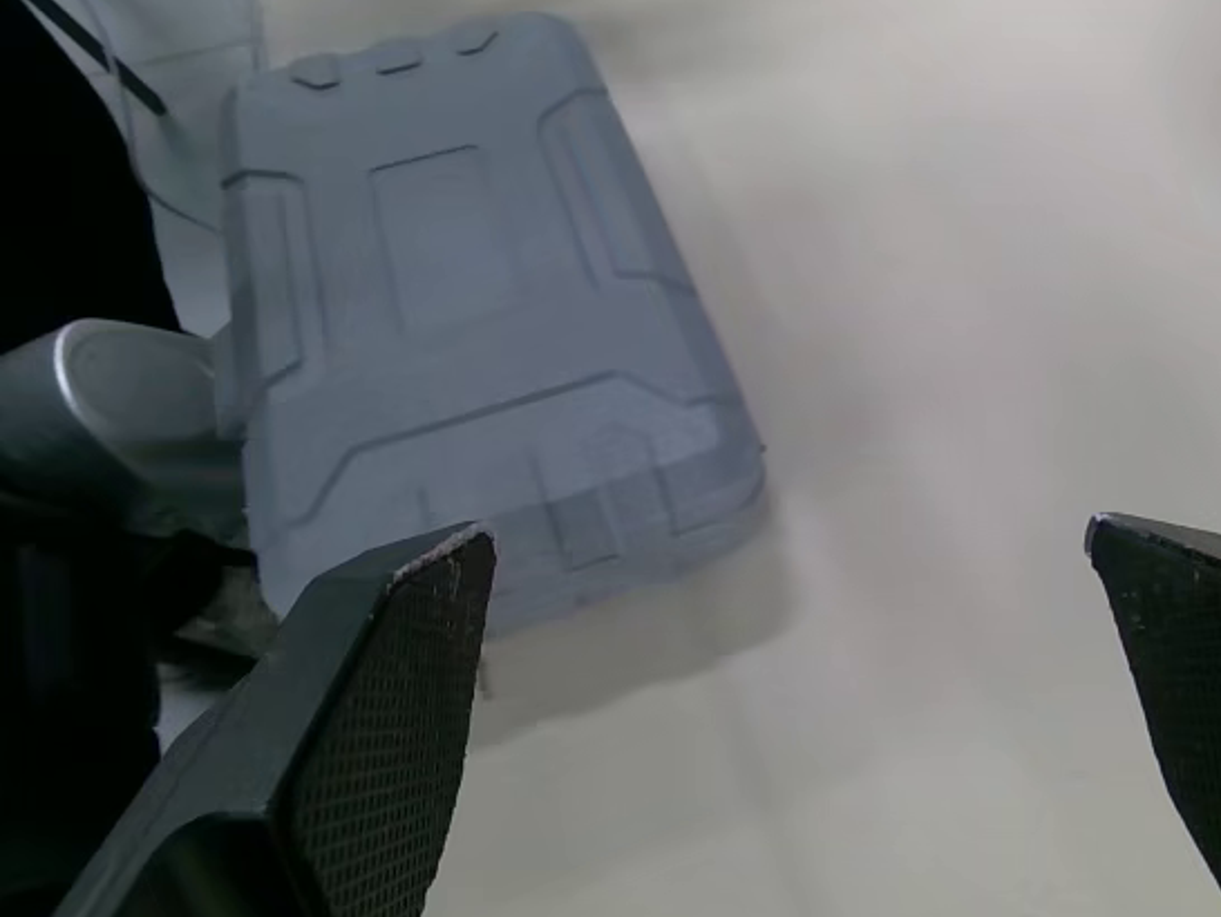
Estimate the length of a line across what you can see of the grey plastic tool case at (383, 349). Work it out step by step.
Physical size: about 12.4 cm
Opposite edges: (219, 389), (687, 276)
Apparent size = sqrt((687 - 219)^2 + (389 - 276)^2) = 481 px
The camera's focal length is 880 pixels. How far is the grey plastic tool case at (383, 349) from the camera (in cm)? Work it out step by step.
Depth = focal length * physical size / apparent size = 880 * 12.4 / 481 = 22.7 cm
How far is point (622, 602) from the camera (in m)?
0.218
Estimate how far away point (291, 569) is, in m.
0.192
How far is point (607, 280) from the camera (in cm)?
22.5
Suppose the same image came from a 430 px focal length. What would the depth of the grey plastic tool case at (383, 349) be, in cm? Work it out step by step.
Depth = focal length * physical size / apparent size = 430 * 12.4 / 481 = 11.1 cm
